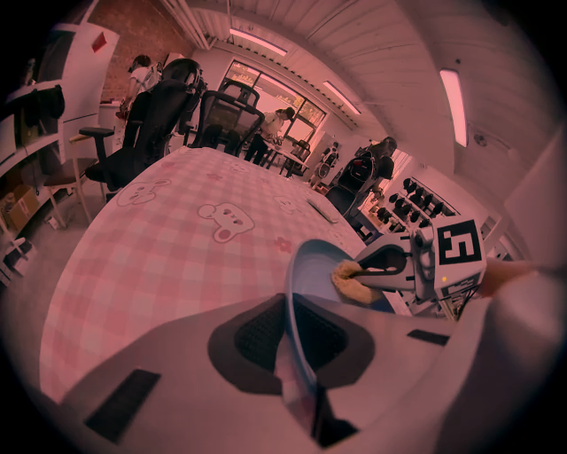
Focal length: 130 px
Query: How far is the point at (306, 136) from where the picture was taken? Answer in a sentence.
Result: I'd estimate 3.87 m.
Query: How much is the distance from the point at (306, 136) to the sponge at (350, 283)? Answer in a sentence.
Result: The distance is about 4.88 m.
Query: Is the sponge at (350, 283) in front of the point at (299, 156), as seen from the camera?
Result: Yes.
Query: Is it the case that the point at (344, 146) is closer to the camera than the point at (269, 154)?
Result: No.
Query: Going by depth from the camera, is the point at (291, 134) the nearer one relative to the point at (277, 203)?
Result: No.
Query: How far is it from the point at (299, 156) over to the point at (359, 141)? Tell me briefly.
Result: Approximately 2.65 m.
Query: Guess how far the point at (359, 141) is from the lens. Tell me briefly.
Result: 3.73 m.
